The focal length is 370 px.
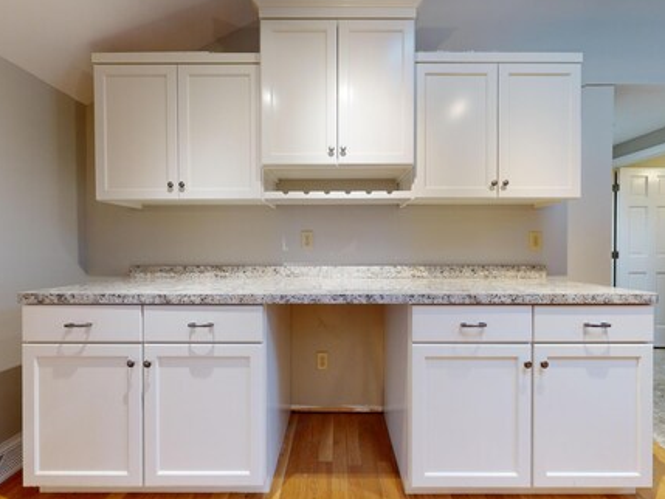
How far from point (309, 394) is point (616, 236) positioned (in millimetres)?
3747

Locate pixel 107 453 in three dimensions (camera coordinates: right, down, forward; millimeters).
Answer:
(-939, 852, 1577)

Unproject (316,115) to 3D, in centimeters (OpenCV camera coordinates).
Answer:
(-8, -68, 188)

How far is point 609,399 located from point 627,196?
3.39 metres

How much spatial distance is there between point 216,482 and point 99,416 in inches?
22.0

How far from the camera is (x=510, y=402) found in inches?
60.9

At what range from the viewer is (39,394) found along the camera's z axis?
1564 mm

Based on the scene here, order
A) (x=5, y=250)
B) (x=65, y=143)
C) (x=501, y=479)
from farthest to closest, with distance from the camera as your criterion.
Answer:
(x=65, y=143) > (x=5, y=250) > (x=501, y=479)

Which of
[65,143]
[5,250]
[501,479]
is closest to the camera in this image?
[501,479]

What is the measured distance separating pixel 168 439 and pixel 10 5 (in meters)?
1.97

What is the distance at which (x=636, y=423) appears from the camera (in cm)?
154

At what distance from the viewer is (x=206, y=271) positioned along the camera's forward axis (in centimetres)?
232

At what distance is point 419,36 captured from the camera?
231 cm

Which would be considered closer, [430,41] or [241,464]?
[241,464]

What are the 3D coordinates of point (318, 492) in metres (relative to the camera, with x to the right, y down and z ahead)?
(-0.06, 1.08, 1.66)

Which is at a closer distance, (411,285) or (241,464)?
(241,464)

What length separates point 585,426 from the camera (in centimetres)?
155

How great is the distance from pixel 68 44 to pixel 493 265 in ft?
8.68

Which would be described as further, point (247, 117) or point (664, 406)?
point (664, 406)

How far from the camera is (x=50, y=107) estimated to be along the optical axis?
6.90ft

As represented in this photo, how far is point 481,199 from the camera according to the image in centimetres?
200

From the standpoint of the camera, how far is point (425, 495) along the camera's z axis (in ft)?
5.36

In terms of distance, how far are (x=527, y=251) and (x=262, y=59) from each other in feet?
6.20
